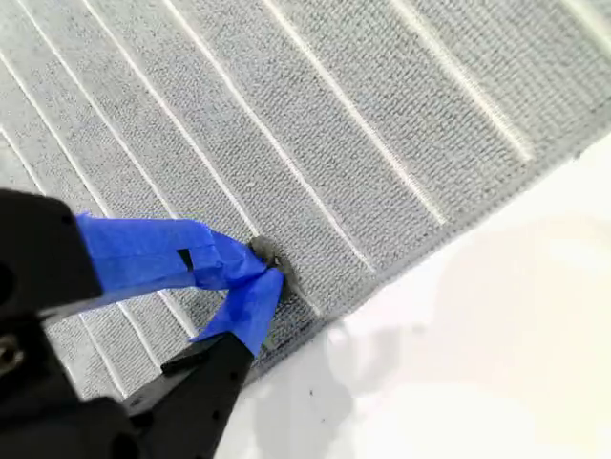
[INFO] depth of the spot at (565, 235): 115 mm
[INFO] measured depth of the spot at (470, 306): 129 mm
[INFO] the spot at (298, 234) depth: 145 mm
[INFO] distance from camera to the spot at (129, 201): 167 mm
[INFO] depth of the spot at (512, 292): 124 mm
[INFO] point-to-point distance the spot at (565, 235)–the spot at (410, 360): 59 mm
